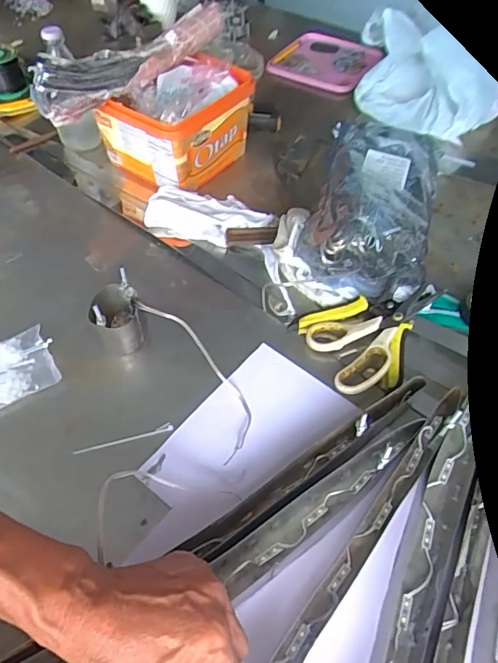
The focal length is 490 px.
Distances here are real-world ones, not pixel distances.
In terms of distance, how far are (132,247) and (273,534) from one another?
41.6 cm

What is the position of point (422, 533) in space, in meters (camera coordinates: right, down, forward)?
(0.154, 0.179, 0.430)

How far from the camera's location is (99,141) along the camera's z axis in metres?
0.792

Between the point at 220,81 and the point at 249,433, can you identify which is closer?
the point at 249,433

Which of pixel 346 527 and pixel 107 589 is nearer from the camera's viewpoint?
pixel 107 589

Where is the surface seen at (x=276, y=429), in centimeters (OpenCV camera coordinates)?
(2.8, 10.1, 50.1)

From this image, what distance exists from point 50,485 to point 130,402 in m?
0.110

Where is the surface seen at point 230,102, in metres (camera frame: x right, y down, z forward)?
(-0.026, -0.316, 0.670)

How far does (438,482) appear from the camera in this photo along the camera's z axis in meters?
0.460

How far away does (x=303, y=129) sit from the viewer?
2.653 feet

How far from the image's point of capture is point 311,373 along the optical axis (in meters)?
0.534

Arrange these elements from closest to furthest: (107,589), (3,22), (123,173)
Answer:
1. (107,589)
2. (123,173)
3. (3,22)

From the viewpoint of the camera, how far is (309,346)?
56.0cm

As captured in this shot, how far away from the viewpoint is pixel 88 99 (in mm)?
645

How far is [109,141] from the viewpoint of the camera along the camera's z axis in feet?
2.407

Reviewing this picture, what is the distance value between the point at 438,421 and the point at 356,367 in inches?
3.81

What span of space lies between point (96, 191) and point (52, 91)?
163 mm

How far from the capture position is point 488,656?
1.247ft

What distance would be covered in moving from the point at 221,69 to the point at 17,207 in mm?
359

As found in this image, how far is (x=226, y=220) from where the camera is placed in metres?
0.655

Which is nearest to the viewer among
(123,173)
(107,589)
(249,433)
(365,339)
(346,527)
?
(107,589)

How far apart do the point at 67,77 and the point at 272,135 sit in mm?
326

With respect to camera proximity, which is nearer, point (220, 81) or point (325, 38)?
point (220, 81)
